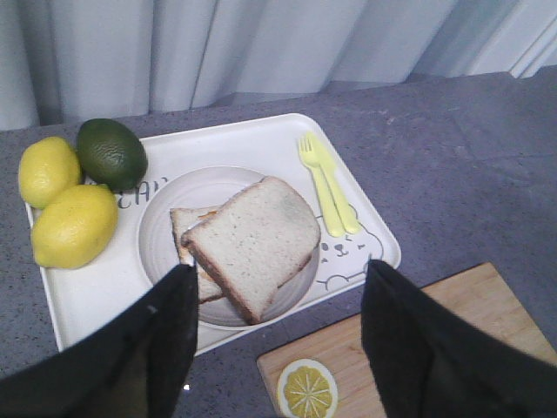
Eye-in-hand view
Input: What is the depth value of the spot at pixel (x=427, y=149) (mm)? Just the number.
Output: 671
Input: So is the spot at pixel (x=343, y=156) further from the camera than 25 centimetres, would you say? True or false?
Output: True.
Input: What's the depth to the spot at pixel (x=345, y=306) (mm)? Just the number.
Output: 472
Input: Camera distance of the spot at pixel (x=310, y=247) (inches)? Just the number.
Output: 18.1
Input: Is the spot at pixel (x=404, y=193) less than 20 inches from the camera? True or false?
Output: False.
